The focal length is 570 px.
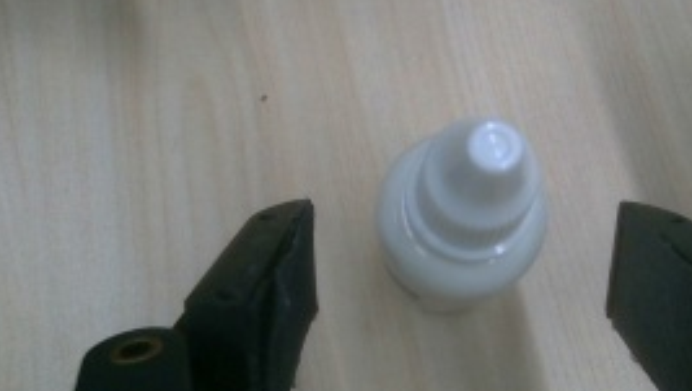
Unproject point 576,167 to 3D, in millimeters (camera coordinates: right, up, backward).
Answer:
(63, 8, -148)

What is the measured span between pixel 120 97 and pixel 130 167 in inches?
0.82

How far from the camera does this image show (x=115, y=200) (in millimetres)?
159

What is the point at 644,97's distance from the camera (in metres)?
0.151

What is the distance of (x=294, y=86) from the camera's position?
16.2 cm

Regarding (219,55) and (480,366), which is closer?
(480,366)

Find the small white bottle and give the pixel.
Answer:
(462, 231)

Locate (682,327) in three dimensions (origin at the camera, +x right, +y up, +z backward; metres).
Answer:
(0.048, -0.019, -0.074)

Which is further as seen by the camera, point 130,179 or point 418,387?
point 130,179

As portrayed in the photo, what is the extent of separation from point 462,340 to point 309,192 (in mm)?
56

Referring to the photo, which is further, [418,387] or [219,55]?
[219,55]

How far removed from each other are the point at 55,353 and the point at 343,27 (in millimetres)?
115

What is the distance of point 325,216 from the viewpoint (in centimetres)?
15.2

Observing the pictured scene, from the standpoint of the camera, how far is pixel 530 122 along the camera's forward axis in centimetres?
15.2

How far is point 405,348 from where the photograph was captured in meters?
0.142

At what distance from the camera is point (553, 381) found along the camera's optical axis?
0.136 meters

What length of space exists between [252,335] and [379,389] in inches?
3.15

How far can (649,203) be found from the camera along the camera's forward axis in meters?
0.144
